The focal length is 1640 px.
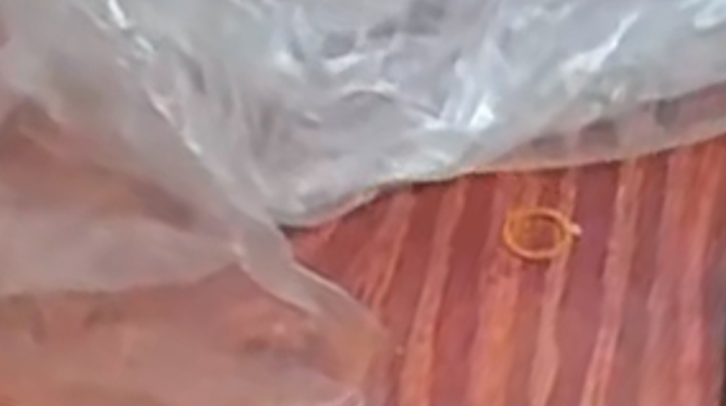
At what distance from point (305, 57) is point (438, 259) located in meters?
0.083

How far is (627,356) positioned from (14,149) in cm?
19.7

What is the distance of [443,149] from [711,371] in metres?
0.110

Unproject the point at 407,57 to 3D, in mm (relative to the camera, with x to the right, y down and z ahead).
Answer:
(13, -44, 496)

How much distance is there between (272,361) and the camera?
1.616 ft

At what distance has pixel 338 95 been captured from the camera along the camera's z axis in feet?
1.577

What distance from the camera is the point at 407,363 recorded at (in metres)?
0.499

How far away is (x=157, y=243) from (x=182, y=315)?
4.2 cm

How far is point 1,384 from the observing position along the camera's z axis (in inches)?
18.95

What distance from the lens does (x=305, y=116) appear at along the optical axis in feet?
1.591

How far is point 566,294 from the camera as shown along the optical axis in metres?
0.523

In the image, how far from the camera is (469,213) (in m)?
0.533

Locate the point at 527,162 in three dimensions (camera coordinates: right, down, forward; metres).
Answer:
(0.053, -0.013, 0.533)

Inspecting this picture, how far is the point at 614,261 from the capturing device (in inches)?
20.90

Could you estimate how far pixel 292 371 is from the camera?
0.490 meters

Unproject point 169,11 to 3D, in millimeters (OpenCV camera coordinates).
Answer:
(-58, -58, 496)

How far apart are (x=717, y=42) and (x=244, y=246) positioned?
185mm

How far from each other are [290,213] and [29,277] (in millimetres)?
79
